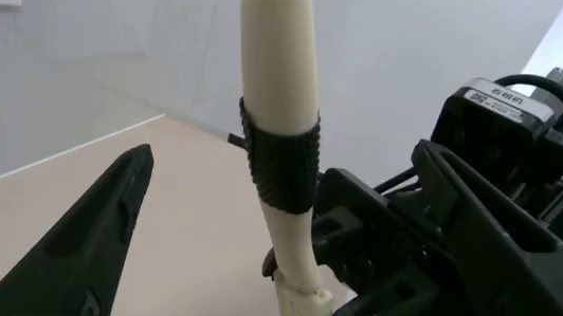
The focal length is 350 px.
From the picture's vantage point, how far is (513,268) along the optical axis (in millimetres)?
79

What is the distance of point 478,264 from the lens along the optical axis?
92 millimetres

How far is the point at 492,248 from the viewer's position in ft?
0.282

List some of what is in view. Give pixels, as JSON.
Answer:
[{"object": "handle", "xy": [280, 75]}]

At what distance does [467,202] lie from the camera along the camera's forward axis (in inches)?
3.87

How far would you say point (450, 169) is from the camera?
0.363 ft
